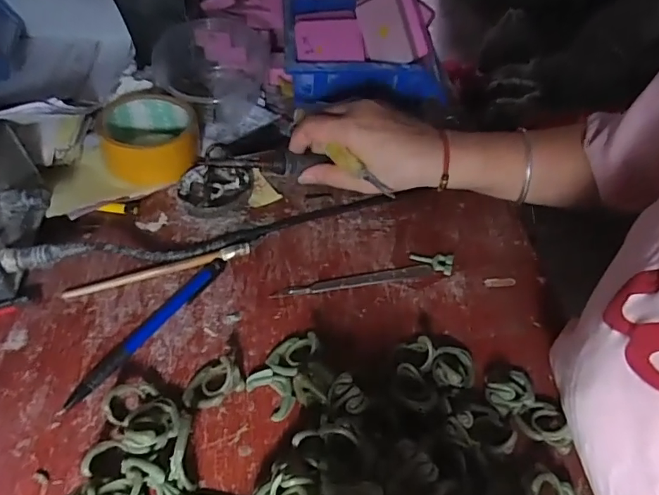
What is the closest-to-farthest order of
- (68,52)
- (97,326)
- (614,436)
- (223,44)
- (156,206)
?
(614,436), (97,326), (156,206), (68,52), (223,44)

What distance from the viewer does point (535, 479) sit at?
0.269 meters

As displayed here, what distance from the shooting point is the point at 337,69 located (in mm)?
483

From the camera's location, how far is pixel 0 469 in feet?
0.926

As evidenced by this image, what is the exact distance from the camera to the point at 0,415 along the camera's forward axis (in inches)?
11.94

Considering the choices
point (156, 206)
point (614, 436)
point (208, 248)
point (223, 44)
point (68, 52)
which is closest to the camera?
point (614, 436)

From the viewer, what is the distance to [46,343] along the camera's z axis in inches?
13.42

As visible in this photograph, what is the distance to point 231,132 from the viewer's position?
1.684 ft

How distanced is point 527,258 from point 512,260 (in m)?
0.014

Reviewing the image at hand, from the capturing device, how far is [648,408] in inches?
7.51

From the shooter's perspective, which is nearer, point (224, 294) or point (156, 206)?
point (224, 294)

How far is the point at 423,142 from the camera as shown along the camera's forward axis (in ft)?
1.298

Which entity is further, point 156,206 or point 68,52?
point 68,52

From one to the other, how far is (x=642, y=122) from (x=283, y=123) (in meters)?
0.330

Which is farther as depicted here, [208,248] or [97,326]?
[208,248]

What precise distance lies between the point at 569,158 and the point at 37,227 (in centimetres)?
44.1

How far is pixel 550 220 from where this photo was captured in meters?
0.434

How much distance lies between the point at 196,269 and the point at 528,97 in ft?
6.348

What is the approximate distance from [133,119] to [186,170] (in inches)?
3.22

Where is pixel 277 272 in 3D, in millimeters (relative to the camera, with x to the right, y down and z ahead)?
(-42, 20, 394)

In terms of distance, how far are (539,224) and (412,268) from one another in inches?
5.14

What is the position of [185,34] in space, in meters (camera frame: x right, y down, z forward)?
(-0.156, -0.230, 0.519)

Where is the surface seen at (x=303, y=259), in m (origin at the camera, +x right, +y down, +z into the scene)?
(-0.021, 0.010, 0.401)
